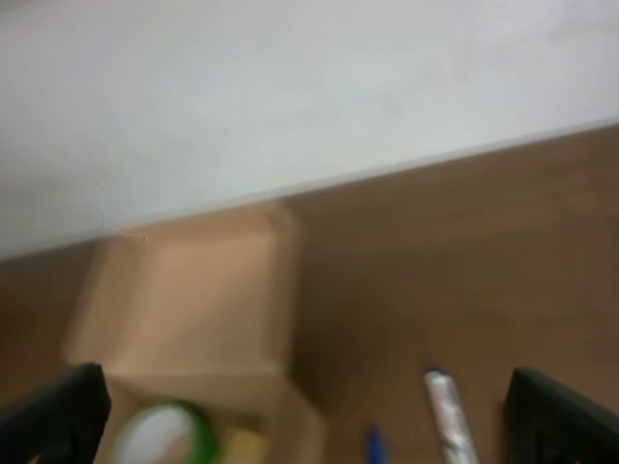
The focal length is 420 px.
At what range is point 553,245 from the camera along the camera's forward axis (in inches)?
16.67

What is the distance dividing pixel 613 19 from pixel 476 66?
13.4 centimetres

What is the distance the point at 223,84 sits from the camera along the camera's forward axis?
52.8 centimetres

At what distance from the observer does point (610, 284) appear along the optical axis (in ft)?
1.236

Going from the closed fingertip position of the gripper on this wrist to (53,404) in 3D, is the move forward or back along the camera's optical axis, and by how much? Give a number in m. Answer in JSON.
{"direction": "back", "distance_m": 0.020}

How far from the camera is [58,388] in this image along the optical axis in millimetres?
77

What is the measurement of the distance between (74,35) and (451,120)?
0.477 meters

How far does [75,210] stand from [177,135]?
0.953ft

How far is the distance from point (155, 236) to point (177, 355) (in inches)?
5.29

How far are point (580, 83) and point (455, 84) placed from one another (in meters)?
0.139

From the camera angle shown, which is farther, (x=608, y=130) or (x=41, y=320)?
(x=41, y=320)

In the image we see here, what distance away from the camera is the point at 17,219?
78.0 cm

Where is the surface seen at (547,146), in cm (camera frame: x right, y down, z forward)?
(29.7, -10.7, 52.0)

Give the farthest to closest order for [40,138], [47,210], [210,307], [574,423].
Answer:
1. [47,210]
2. [40,138]
3. [210,307]
4. [574,423]

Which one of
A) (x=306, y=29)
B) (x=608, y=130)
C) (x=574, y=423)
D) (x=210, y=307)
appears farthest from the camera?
(x=608, y=130)

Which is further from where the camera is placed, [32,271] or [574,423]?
[32,271]

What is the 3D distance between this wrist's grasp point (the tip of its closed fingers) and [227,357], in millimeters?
281

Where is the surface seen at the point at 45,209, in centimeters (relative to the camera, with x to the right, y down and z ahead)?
(-47.6, -4.1, 74.8)

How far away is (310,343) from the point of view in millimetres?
450

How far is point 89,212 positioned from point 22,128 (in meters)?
0.177

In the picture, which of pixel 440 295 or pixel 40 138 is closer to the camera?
pixel 440 295

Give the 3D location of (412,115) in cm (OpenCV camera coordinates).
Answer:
(13.0, -14.8, 53.1)

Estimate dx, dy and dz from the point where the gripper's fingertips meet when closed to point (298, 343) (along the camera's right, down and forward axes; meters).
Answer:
(-0.011, 0.087, 0.361)

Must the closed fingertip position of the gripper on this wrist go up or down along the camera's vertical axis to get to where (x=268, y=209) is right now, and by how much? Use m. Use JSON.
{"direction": "up", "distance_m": 0.054}

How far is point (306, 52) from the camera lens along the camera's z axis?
48.6cm

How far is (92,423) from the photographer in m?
0.088

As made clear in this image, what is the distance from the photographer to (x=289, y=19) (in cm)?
46.2
